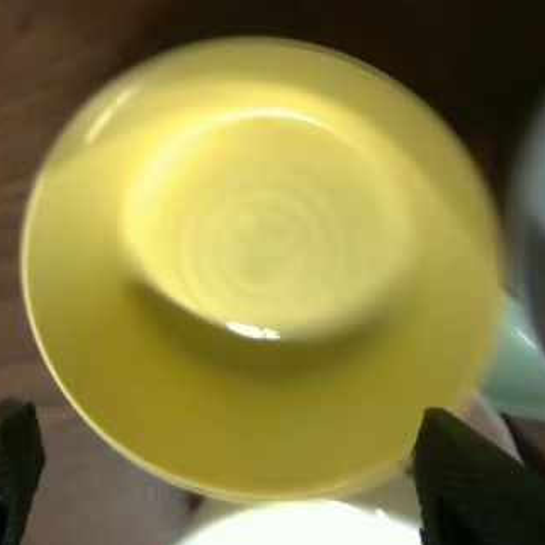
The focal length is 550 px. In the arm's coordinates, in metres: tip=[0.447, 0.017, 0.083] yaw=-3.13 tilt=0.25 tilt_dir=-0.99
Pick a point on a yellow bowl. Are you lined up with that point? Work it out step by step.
Yellow bowl: at (262, 260)
Spot straight below the gripper: (259, 296)
Offset right in the picture ≈ 0.000 m
Offset up in the picture ≈ 0.012 m
Picture right, in the arm's axes = (cos(yaw), sin(yaw)) = (cos(-3.13), sin(-3.13)) = (-1.000, -0.012)
Picture up, in the arm's axes = (-sin(yaw), cos(yaw)) = (0.012, -1.000)
Move = offset right × picture right + offset up × picture up = 0.000 × (-1.000, -0.012) + 0.012 × (0.012, -1.000) = (0.000, -0.012) m
Target = tip + move = (0.447, 0.017) + (0.000, -0.012) = (0.447, 0.005) m
Distance to move = √(0.000² + (-0.012)²) = 0.012 m
Lined up (within 0.02 m)? 0.012 < 0.02, so yes
